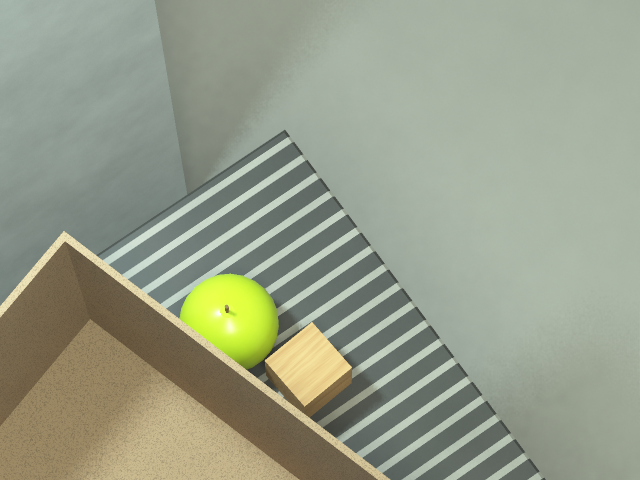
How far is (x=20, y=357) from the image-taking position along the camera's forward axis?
1.65 meters

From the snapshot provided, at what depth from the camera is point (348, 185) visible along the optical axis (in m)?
2.43

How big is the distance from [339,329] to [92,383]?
16.0cm

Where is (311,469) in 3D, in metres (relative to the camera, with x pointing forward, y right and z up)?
(1.641, -0.005, -0.138)

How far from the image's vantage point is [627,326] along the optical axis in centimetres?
239.4

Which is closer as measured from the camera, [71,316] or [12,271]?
[71,316]

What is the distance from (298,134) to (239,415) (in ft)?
2.69

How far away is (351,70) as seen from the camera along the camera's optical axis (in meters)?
2.47

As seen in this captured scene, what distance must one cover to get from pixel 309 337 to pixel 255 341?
35 millimetres

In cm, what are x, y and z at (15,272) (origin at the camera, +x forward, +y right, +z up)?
(228.9, -25.5, -2.7)

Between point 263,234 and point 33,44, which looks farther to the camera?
point 33,44

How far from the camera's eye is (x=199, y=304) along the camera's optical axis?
5.515 feet

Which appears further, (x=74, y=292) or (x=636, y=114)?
(x=636, y=114)

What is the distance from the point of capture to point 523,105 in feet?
8.06

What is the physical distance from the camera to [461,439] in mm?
1709

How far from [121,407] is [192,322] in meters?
0.08

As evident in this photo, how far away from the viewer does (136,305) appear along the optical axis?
158.6 centimetres
